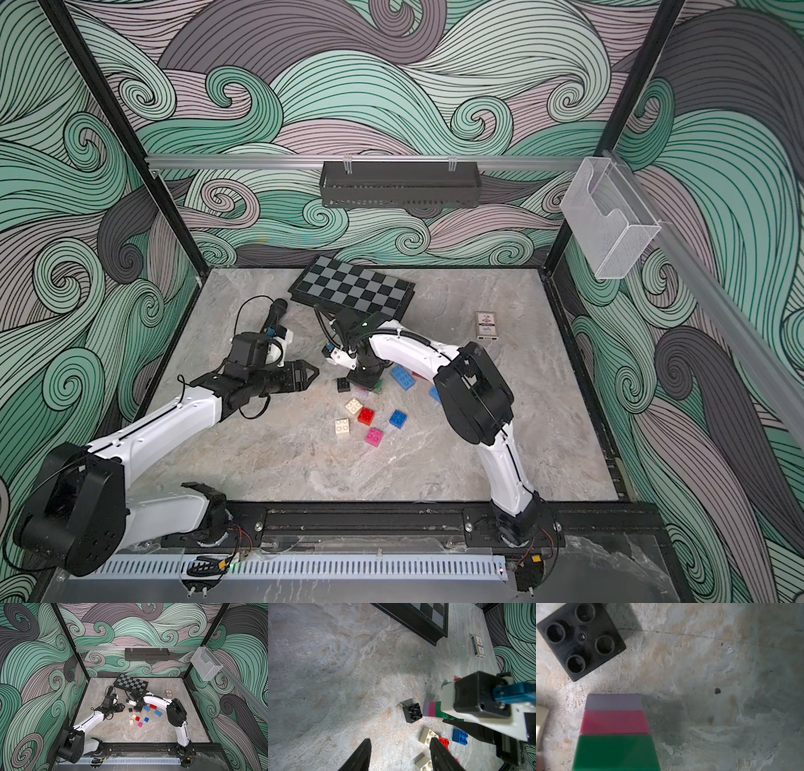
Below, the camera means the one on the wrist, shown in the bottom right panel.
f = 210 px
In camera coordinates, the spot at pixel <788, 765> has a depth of 18.5 centimetres.
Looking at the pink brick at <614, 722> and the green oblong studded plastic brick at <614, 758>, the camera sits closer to the green oblong studded plastic brick.
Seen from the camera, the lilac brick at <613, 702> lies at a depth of 11.4 centimetres.
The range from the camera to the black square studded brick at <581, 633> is 8.8 centimetres.
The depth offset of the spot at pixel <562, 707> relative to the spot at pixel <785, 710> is -4.7 centimetres.
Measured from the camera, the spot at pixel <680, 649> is 12.6 centimetres away.
